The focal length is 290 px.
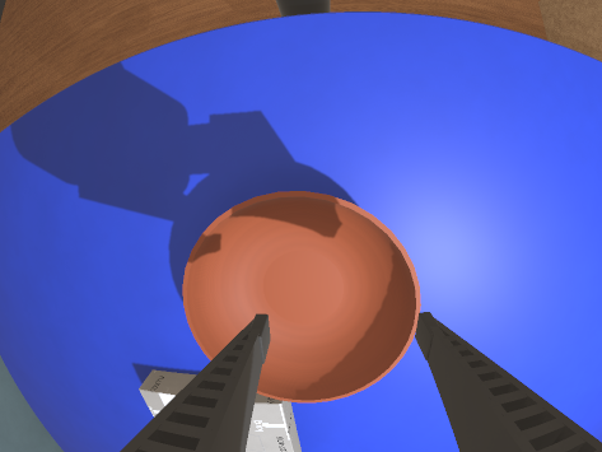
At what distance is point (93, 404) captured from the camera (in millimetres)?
285

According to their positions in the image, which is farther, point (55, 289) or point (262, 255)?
point (55, 289)

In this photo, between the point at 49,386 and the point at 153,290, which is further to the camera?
the point at 49,386

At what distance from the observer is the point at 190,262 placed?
167 millimetres

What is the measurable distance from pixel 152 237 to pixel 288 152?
0.128 m

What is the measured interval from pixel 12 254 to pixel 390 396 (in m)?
0.474

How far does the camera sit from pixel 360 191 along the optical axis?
0.194 metres

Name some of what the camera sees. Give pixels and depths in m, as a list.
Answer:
- bowl [307,293]: 0.209 m

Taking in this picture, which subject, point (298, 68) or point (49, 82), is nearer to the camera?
point (298, 68)

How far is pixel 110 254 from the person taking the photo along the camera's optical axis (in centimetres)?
22.4

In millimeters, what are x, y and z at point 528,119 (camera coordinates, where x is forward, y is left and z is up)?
(167, -173, 88)

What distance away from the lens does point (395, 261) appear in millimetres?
174

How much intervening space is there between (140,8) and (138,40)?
0.624 feet

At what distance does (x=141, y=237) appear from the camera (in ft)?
0.711

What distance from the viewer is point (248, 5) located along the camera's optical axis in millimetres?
981

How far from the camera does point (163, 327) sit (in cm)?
23.5

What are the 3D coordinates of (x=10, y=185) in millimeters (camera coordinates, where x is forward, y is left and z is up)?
(222, 345, 56)

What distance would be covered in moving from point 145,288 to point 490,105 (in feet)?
1.029
